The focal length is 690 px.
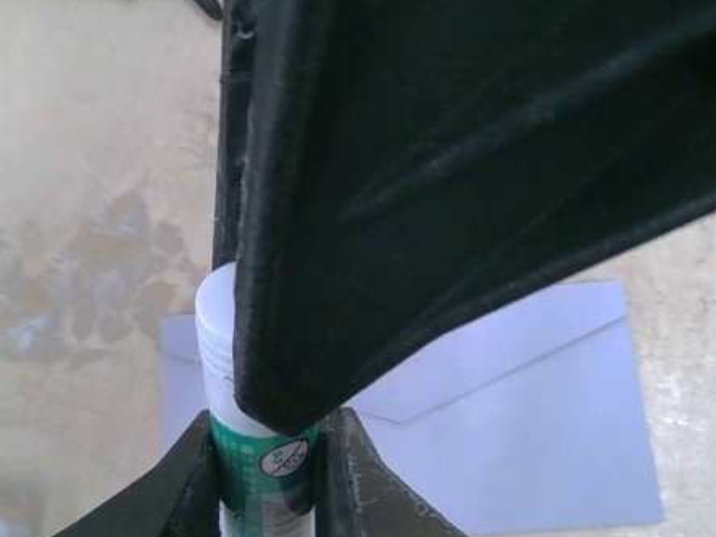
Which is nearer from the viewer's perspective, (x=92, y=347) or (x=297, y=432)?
(x=297, y=432)

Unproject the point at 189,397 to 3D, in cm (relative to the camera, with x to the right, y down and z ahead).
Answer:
(-7.9, 6.0, 31.8)

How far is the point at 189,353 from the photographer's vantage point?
325mm

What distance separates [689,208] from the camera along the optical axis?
0.083 metres

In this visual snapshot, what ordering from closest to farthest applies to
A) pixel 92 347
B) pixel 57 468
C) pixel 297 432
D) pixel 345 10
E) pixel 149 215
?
pixel 345 10
pixel 297 432
pixel 57 468
pixel 92 347
pixel 149 215

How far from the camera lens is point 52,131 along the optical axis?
36.9 cm

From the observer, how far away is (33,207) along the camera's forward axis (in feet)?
1.159

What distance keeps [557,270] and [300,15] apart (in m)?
0.048

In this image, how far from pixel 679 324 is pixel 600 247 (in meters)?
0.275

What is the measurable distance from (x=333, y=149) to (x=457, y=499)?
259 mm

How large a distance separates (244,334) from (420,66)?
0.042m

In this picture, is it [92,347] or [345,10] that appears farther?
[92,347]

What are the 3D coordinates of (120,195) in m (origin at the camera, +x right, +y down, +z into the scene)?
(-0.124, -0.037, 0.355)

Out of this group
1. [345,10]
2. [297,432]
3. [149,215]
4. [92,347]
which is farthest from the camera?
[149,215]

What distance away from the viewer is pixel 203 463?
112 mm

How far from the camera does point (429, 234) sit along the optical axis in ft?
0.284

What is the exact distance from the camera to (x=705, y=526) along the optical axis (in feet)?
0.989

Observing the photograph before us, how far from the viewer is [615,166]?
0.287 feet

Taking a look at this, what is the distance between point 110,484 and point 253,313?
25.5 centimetres

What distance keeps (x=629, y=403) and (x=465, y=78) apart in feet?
0.917

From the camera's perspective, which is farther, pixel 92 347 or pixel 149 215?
pixel 149 215

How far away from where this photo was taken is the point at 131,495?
0.095m

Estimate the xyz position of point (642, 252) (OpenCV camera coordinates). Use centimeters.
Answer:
(13.8, -0.7, 34.6)
